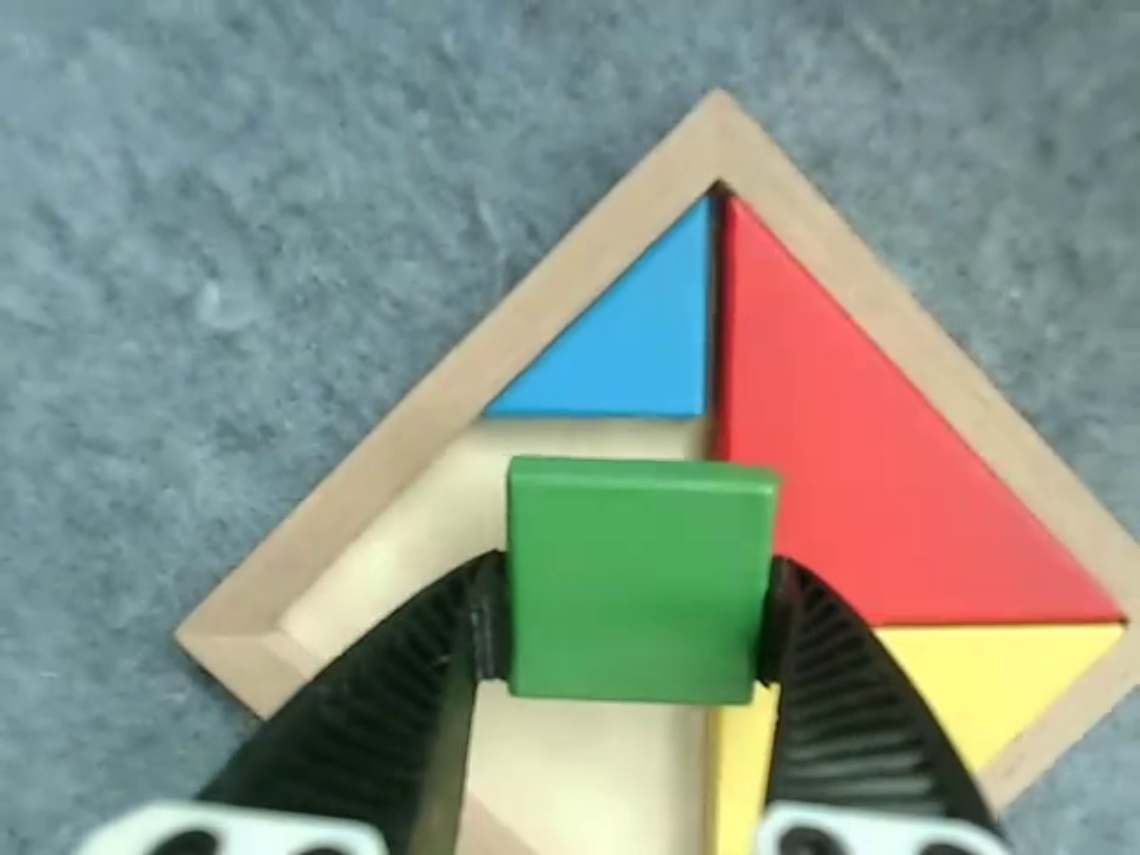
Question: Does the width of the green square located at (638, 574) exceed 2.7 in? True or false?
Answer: False.

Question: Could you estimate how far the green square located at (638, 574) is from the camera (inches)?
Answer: Roughly 4.3 in from the viewpoint.

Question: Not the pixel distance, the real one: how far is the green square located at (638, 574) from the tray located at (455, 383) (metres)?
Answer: 0.041 m

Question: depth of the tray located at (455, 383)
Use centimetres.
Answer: It's 12.4 cm away.

